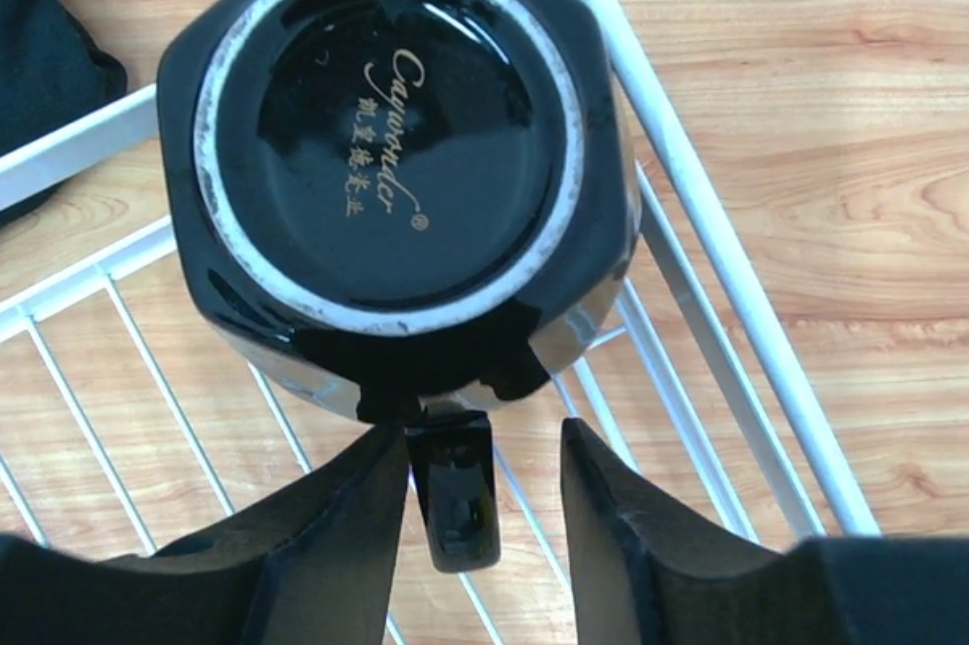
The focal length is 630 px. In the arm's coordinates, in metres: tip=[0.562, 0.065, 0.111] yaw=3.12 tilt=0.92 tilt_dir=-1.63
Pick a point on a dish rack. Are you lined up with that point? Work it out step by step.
Dish rack: at (123, 123)
Going straight down, the gripper lands at: (483, 433)
Error right in the picture ≈ -0.071 m
Error up in the picture ≈ 0.063 m
Picture right, in the arm's axes = (cos(yaw), sin(yaw)) = (cos(3.12), sin(3.12)) = (-1.000, 0.022)
Picture up, in the arm's axes = (-sin(yaw), cos(yaw)) = (-0.022, -1.000)
Move = error right · picture right + error up · picture up = -0.071 · (-1.000, 0.022) + 0.063 · (-0.022, -1.000) = (0.070, -0.065) m
Target = tip + move = (0.562, 0.065) + (0.070, -0.065) = (0.632, 0.000) m
Distance to move = √(0.070² + (-0.065)²) = 0.096 m
Lined up (within 0.02 m)? 0.096 ≥ 0.02, so no
